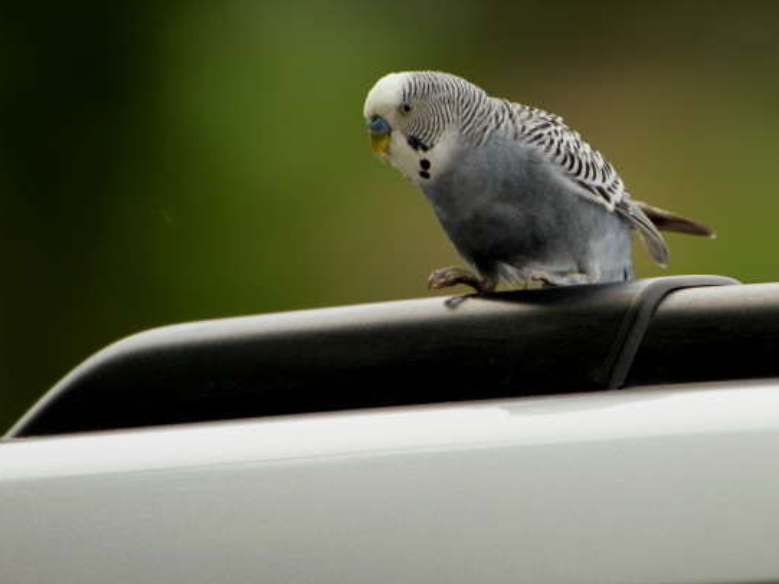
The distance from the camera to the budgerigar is sixty centimetres.
